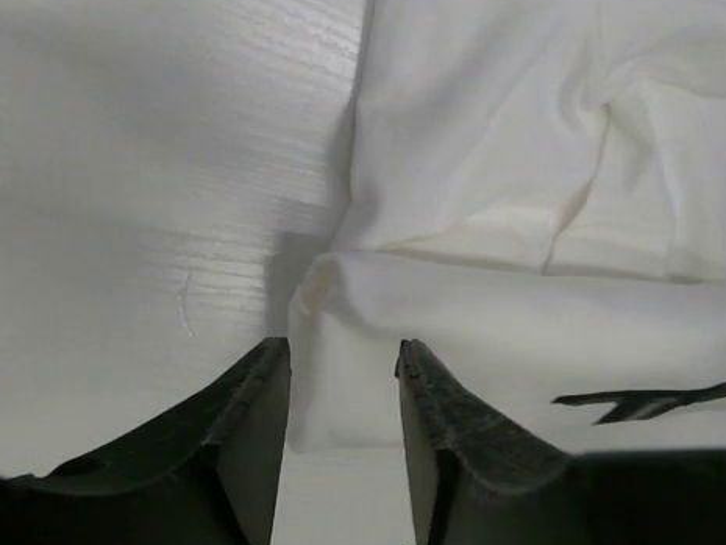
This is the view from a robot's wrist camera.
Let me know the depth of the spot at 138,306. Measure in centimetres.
I'd say 20.3 centimetres.
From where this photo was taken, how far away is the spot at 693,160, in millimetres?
274 millimetres or so.
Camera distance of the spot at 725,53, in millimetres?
Close to 252 millimetres.
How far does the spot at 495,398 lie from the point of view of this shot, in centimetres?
Roughly 25.1 centimetres.
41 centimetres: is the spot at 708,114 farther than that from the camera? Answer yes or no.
no
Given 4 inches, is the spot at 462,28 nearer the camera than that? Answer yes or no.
no
